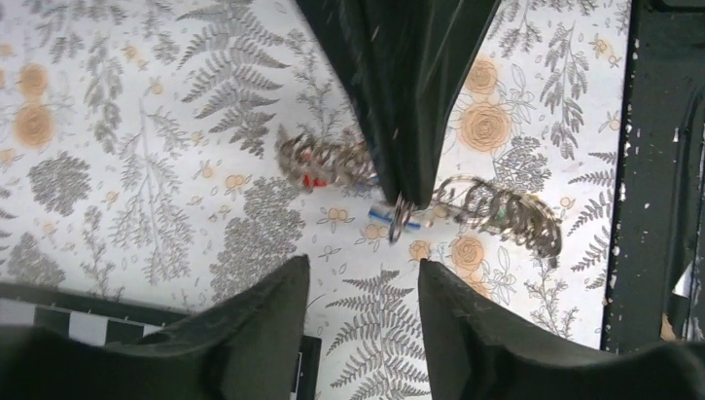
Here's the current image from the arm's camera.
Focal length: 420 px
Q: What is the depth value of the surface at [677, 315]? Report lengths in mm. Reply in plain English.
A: The distance from the camera to the surface at [677, 315] is 325 millimetres.
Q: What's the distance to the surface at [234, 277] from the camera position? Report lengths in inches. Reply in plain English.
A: From the lens, the surface at [234, 277] is about 14.8 inches away.
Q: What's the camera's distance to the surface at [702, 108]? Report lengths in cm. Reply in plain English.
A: The distance from the camera to the surface at [702, 108] is 32.2 centimetres.
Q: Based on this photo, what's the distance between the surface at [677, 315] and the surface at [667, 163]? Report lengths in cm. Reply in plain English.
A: The distance from the surface at [677, 315] to the surface at [667, 163] is 12.5 centimetres.
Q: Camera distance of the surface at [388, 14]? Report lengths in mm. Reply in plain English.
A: The distance from the camera to the surface at [388, 14] is 91 millimetres.
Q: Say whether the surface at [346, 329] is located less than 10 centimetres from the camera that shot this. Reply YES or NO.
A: NO
